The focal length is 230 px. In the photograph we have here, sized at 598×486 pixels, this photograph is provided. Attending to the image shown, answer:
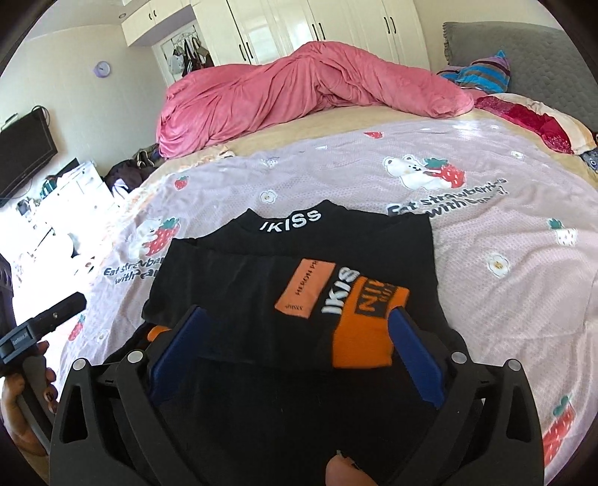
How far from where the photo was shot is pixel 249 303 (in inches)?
9.69

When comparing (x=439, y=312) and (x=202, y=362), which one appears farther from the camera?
(x=202, y=362)

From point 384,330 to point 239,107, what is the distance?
109.8 cm

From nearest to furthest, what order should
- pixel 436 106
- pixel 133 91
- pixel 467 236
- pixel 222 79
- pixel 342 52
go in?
pixel 467 236 → pixel 436 106 → pixel 342 52 → pixel 222 79 → pixel 133 91

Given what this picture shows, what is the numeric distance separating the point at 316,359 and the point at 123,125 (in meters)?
2.840

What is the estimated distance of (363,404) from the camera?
0.140 m

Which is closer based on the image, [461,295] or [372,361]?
[372,361]

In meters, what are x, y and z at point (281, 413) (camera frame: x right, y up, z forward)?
(-0.013, -0.138, 0.151)

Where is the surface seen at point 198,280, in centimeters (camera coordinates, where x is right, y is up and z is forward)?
(-13.6, -4.9, 29.3)

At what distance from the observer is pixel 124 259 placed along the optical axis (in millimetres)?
410

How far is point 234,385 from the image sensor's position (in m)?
0.179

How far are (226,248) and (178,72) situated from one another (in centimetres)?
347.8

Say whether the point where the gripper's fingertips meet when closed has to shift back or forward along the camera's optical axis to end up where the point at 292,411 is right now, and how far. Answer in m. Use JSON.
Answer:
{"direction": "forward", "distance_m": 0.021}

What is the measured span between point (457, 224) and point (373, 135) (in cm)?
39.1

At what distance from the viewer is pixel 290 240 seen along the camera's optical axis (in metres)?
0.310

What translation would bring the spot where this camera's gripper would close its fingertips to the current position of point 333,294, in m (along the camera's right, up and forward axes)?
(0.034, -0.012, 0.089)

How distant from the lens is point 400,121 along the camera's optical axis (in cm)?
60.3

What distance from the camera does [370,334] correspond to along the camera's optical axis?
0.564 ft

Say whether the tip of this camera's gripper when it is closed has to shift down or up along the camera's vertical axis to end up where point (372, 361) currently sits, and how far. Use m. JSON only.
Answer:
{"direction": "down", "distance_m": 0.056}

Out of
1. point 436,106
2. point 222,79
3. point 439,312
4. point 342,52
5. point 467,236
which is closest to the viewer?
point 439,312

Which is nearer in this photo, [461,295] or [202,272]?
[461,295]

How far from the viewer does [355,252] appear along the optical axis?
26.0cm

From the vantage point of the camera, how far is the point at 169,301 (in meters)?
0.270

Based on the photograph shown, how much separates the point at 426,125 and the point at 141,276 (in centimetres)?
81.2

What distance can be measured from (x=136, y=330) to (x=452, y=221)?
0.462 meters

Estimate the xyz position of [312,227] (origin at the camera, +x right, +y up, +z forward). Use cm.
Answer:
(2.1, 2.5, 31.6)

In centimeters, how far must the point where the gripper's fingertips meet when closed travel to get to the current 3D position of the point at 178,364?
7.5
